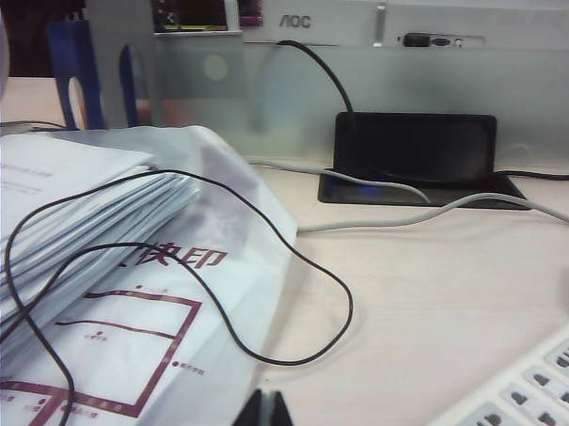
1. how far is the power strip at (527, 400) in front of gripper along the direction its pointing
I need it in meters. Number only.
0.100
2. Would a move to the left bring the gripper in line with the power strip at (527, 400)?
Nope
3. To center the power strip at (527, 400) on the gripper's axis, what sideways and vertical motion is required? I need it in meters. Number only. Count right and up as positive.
0.130, -0.122
